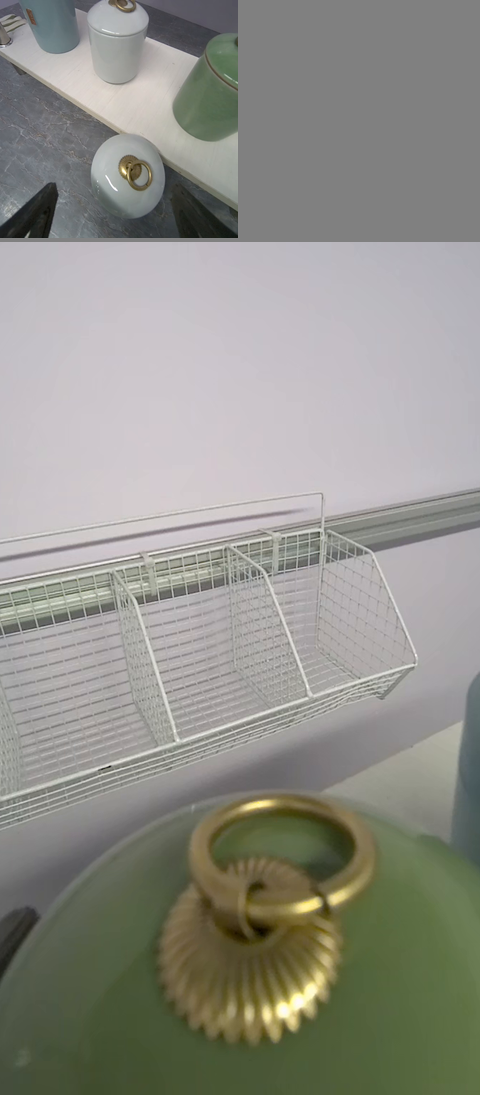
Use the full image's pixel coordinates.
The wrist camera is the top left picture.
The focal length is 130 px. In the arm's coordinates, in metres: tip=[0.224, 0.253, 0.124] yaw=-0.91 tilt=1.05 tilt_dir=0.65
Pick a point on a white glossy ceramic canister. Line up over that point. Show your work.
White glossy ceramic canister: pixel (106, 197)
Spot straight below the gripper: (112, 195)
Error right in the image ≈ -0.005 m
Error up in the image ≈ -0.001 m
Image right, in the arm's axes = (cos(yaw), sin(yaw)) = (cos(-0.91), sin(-0.91)) = (0.614, -0.790)
Image up, in the arm's axes = (-sin(yaw), cos(yaw)) = (0.790, 0.614)
Move = error right · image right + error up · image up = -0.005 · (0.614, -0.790) + (-0.001) · (0.790, 0.614) = (-0.004, 0.003) m
Target = tip + move = (0.224, 0.253) + (-0.004, 0.003) = (0.220, 0.256) m
Distance to move = √((-0.004)² + 0.003²) = 0.005 m
Lined up to begin with (within 0.02 m)? 0.005 < 0.02, so yes
